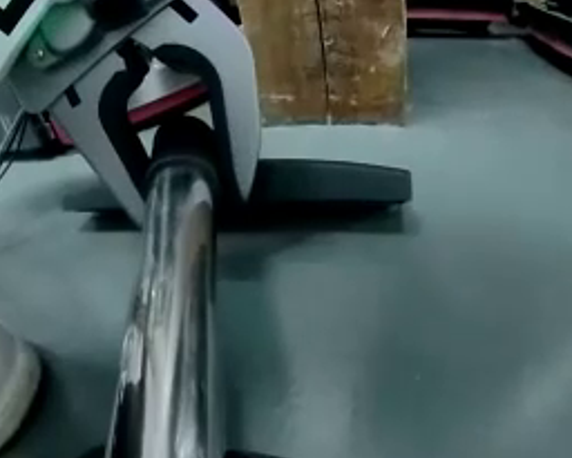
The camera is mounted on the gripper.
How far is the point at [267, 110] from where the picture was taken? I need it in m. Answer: Close to 0.369 m.
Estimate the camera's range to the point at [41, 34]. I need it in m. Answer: The camera is 0.122 m from the point at [41, 34].
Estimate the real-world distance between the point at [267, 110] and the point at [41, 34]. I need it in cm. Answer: The distance is about 26.3 cm.
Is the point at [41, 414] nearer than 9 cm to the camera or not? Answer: No.
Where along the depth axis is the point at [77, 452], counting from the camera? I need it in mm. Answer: Estimated at 115 mm.
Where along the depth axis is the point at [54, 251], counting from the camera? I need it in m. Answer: It's about 0.244 m away.
